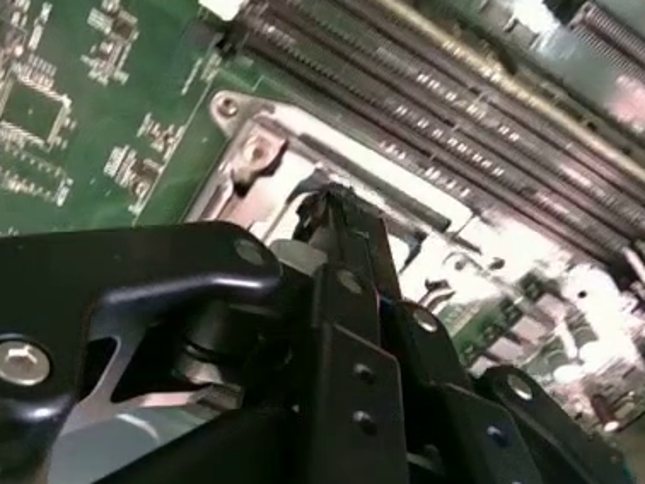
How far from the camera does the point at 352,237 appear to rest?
0.14 meters

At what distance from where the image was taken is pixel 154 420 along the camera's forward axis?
243 mm

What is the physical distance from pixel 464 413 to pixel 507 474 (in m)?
0.01

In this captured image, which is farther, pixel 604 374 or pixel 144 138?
pixel 604 374

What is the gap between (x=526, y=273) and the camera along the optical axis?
8.48 inches

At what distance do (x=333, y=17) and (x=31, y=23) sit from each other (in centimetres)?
7.7

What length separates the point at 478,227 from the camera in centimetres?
20.4

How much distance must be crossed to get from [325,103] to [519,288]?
0.09m

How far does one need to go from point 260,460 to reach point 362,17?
12.2cm

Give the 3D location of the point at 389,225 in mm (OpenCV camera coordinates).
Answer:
(19, -4, 199)

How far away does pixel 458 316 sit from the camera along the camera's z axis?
22.4 cm

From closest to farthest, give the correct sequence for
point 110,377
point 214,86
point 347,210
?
1. point 110,377
2. point 347,210
3. point 214,86

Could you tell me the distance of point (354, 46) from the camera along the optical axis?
17.3 centimetres

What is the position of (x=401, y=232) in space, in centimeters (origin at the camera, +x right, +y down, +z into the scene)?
(2.3, -0.3, 20.0)

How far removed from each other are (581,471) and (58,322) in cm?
8.0

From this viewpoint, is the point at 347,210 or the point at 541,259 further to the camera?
the point at 541,259

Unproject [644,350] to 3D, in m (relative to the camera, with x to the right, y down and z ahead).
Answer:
(0.110, 0.037, 0.233)

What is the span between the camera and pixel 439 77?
178 millimetres

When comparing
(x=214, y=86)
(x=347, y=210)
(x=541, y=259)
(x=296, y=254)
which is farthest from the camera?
(x=541, y=259)

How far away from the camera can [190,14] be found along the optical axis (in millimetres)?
172

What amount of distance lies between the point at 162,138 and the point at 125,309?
0.11m

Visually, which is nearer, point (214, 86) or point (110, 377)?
point (110, 377)

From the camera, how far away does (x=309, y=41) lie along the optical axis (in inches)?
6.75
